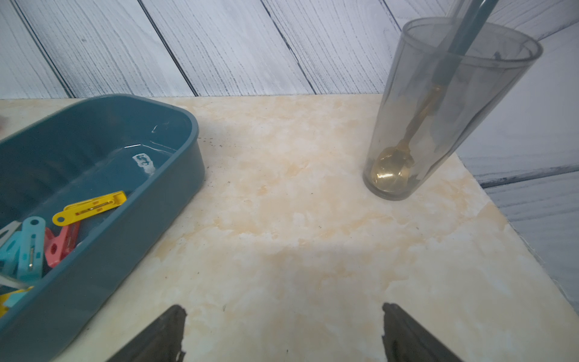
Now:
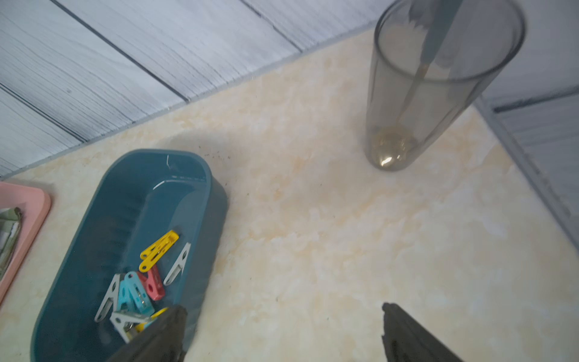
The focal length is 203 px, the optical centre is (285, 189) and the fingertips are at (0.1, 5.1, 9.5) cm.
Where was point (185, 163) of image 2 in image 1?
[172, 129]
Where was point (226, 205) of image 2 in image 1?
[200, 183]
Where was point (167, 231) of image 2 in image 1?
[115, 191]
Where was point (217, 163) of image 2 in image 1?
[206, 147]
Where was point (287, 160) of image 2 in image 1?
[282, 164]
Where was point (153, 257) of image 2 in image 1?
[81, 212]
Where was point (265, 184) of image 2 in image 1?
[252, 178]
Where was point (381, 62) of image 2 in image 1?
[409, 44]
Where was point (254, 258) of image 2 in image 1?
[212, 249]
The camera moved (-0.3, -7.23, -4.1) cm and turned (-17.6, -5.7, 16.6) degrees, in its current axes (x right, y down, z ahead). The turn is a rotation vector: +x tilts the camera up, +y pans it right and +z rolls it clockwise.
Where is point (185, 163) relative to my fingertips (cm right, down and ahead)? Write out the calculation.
Same point in image 1: (172, 129)
Lens distortion: small
Corrected for the turn = (172, 129) rotated by (17.6, 5.7, -16.6) degrees = (163, 96)
Parallax in y = 96 - 163 = -67 px
Pixels from centre = 96 - 189 = -93 px
Depth = (focal length · move down - pixels from centre · move ahead) / parallax = (203 · (-7.23) - (-93) · (-4.1)) / (-67) = (-1467.69 - 381.3) / (-67) = -1848.99 / (-67) = 27.6 cm
Right of the camera ≈ -13.7 cm
Down from the camera ≈ -3.4 cm
Offset = (right, down, depth) - fingertips = (-13.7, -3.4, 27.6) - (0.1, 5.1, 9.5) = (-13.8, -8.5, 18.1) cm
Is that point where the fingertips would close? no
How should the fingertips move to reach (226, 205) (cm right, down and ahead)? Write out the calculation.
Same point in image 1: (200, 183)
Lens distortion: small
Corrected for the turn = (200, 183) rotated by (17.6, 5.7, -16.6) degrees = (213, 143)
Parallax in y = 143 - 205 = -62 px
Pixels from centre = 143 - 189 = -46 px
Depth = (focal length · move down - pixels from centre · move ahead) / parallax = (203 · (-7.23) - (-46) · (-4.1)) / (-62) = (-1467.69 - 188.6) / (-62) = -1656.29 / (-62) = 26.7 cm
Right of the camera ≈ -7.8 cm
Down from the camera ≈ 1.9 cm
Offset = (right, down, depth) - fingertips = (-7.8, 1.9, 26.7) - (0.1, 5.1, 9.5) = (-7.9, -3.2, 17.2) cm
Is that point where the fingertips would close? no
